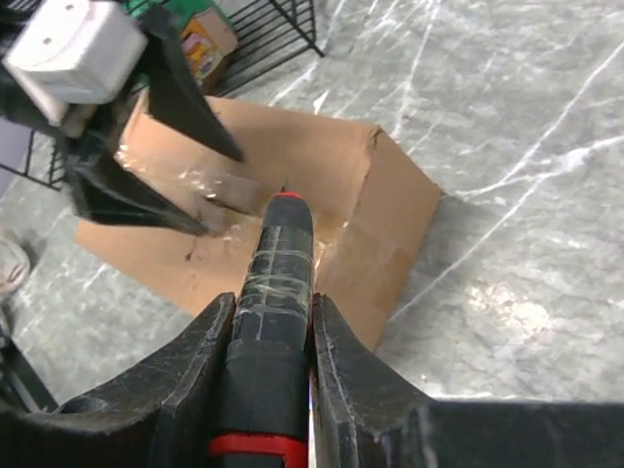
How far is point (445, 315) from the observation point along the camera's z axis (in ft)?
1.263

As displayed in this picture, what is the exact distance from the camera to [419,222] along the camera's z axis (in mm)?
396

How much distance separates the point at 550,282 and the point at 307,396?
286mm

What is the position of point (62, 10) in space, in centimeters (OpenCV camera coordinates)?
(-11.2, -10.0, 23.6)

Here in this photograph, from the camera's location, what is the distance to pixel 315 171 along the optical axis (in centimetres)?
35.3

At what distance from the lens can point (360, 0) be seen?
524 millimetres

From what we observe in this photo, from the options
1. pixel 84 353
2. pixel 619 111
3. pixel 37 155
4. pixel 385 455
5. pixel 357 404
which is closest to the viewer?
pixel 385 455

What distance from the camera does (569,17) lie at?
15.89 inches

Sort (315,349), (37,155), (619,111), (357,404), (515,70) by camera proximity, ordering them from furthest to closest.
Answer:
(37,155) → (515,70) → (619,111) → (315,349) → (357,404)

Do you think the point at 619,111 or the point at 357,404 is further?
the point at 619,111

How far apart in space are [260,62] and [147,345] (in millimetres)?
319

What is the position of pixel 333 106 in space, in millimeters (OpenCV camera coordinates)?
(19, -119, 501)

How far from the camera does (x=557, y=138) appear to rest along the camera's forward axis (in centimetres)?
38.1

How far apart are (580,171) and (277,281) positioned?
0.305 metres

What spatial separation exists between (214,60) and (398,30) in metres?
0.194

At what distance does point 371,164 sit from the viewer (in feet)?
1.093

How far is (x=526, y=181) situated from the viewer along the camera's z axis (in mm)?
384

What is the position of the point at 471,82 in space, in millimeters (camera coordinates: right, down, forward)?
(126, -120, 431)

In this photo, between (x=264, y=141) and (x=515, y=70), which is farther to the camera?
(x=515, y=70)

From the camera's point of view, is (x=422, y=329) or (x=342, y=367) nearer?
(x=342, y=367)

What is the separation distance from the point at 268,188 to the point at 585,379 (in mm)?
232

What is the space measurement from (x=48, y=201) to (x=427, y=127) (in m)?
0.548

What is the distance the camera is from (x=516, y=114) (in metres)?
0.403
